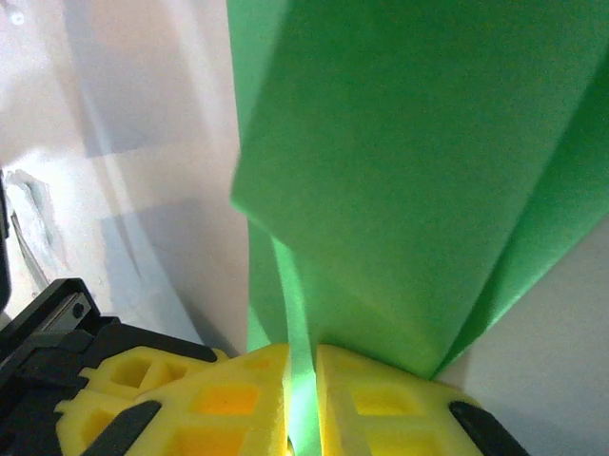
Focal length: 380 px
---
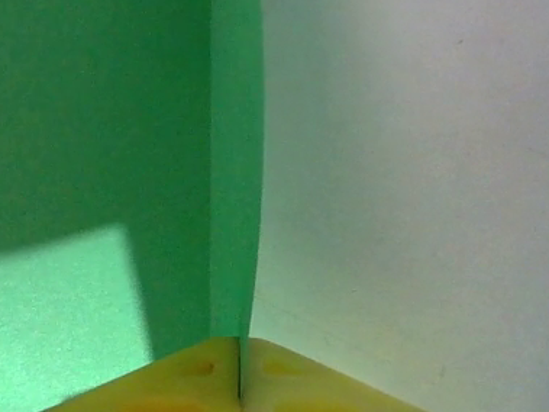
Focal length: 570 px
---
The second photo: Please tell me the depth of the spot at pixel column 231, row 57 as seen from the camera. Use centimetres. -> 8.8 cm
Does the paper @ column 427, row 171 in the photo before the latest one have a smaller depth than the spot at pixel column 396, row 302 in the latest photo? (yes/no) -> yes
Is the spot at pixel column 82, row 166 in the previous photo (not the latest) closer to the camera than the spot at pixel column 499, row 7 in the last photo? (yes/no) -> no
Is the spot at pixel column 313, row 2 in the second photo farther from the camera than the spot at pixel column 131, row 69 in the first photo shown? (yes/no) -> no
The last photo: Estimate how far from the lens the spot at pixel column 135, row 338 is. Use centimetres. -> 11.9 cm
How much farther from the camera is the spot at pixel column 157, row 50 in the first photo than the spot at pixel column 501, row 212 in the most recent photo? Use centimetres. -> 3.9 cm
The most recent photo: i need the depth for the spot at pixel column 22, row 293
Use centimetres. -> 11.2 cm
